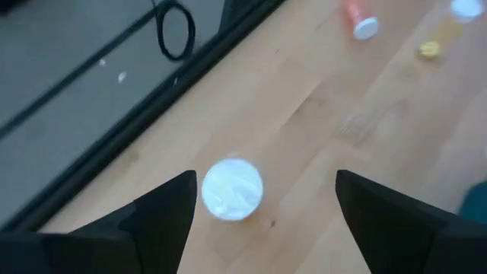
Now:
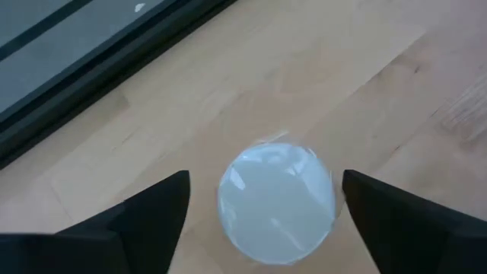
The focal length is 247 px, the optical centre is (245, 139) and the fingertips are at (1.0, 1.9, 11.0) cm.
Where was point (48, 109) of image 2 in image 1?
[88, 169]
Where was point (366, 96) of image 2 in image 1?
[291, 126]
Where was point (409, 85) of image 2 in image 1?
[318, 115]
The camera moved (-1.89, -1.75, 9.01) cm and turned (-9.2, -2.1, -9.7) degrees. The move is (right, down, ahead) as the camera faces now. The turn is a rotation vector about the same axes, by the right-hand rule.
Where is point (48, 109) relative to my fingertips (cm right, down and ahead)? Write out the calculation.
In image 1: (88, 169)
Lens distortion: small
With the camera's turn undone = (88, 169) rotated by (9.2, 2.1, 9.7) degrees = (101, 104)
Parallax in x = 101 - 48 = 53 px
Pixels from centre = 101 - 245 = -144 px
Depth = (focal length * move right - pixels from centre * move ahead) / parallax = (247 * (-1.89) - (-144) * 9.01) / 53 = (-466.83 - (-1297.44)) / 53 = 830.61 / 53 = 15.7 cm
Right of the camera: about -12.7 cm
Down from the camera: about -1.9 cm
Offset = (right, down, depth) - fingertips = (-12.7, -1.9, 15.7) - (1.0, 1.9, 11.0) = (-13.7, -3.8, 4.7) cm
Between the fingers? no
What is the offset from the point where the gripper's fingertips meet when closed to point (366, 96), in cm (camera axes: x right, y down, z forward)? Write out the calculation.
In image 1: (291, 126)
Lens distortion: small
With the camera's turn undone = (291, 126) rotated by (9.2, 2.1, 9.7) degrees = (306, 95)
Parallax in x = 306 - 366 = -60 px
Pixels from centre = 306 - 245 = 61 px
Depth = (focal length * move right - pixels from centre * move ahead) / parallax = (247 * (-1.89) - 61 * 9.01) / (-60) = (-466.83 - 549.61) / (-60) = -1016.44 / (-60) = 16.9 cm
Right of the camera = (x - centre x) * depth / focal length = (366 - 245) * 16.9 / 247 = 8.3 cm
Down from the camera = (y - centre y) * depth / focal length = (96 - 139) * 16.9 / 247 = -2.9 cm
Offset = (right, down, depth) - fingertips = (8.3, -2.9, 16.9) - (1.0, 1.9, 11.0) = (7.3, -4.8, 5.9) cm
Between the fingers? no
